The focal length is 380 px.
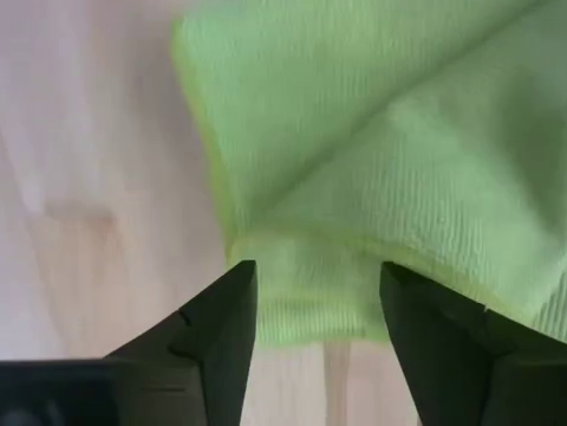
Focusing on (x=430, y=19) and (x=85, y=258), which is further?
(x=85, y=258)

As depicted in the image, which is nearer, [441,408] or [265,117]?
[441,408]

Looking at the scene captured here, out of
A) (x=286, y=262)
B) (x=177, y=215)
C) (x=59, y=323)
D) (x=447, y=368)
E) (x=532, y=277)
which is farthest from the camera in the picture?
(x=59, y=323)

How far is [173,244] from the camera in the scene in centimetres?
16.6

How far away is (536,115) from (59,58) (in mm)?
164

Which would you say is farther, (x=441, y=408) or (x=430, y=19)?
(x=430, y=19)

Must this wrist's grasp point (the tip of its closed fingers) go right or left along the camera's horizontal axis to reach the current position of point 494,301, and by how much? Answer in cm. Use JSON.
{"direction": "right", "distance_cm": 4.5}

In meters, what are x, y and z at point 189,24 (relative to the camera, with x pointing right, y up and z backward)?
(-0.029, 0.059, -0.120)

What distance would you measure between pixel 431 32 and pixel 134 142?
11.5 cm

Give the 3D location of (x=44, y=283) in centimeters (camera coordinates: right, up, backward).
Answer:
(-11.3, -3.3, -18.4)

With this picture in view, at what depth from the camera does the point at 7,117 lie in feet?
0.517

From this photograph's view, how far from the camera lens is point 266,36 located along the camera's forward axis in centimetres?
12.4

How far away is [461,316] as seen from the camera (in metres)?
0.072

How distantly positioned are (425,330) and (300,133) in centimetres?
8.0

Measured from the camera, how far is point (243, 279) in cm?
9.2

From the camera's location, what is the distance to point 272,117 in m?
0.134

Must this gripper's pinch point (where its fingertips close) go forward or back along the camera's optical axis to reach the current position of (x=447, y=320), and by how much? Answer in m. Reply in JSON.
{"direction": "back", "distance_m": 0.038}

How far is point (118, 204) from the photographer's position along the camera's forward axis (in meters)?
0.163

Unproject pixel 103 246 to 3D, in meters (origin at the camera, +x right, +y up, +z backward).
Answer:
(-0.080, -0.015, -0.172)

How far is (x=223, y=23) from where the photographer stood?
0.121 m

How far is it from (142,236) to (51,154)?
0.050 m

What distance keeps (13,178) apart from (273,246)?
12.1 centimetres

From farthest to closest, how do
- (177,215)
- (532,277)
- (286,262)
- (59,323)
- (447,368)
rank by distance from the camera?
(59,323), (177,215), (286,262), (532,277), (447,368)

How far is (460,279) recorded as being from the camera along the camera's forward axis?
4.04 inches

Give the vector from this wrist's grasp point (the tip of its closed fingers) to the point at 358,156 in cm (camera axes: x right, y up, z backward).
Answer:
(0.9, 3.4, -0.4)

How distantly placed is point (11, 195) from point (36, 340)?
77 millimetres

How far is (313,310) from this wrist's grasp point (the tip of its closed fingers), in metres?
0.040
